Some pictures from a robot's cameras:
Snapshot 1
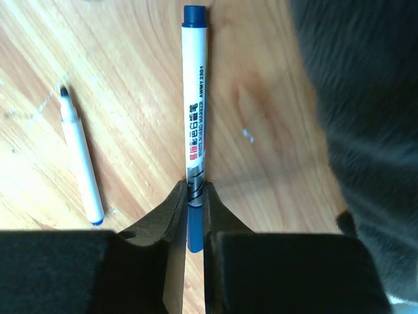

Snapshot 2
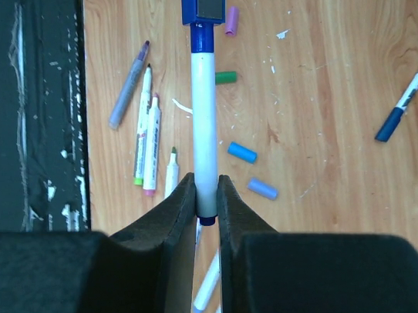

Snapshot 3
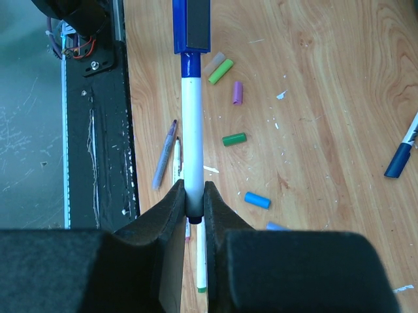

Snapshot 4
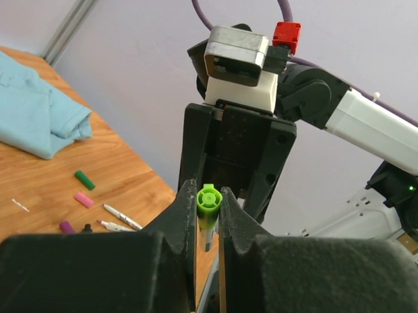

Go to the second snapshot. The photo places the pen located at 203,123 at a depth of 11.6 cm.
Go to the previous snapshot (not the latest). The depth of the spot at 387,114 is 29.7 cm.
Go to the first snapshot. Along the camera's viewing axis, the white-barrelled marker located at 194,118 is 11.4 cm out.
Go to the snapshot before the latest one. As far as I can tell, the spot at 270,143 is 33.1 cm from the camera.
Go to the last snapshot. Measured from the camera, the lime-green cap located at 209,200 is 11.8 cm away.
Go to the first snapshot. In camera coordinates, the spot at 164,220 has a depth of 8.9 cm.
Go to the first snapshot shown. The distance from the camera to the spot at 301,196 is 15.6 cm.
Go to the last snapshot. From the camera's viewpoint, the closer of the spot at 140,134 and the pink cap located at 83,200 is the pink cap located at 83,200.
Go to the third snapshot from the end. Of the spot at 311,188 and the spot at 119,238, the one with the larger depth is the spot at 311,188.
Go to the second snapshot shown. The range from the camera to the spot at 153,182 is 32.2 cm.
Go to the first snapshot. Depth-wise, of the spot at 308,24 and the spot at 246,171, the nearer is the spot at 308,24.
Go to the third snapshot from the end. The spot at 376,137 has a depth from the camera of 31.2 cm.
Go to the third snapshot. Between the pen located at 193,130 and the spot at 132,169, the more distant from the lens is the spot at 132,169.
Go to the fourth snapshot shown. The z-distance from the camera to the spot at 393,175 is 39.0 cm.
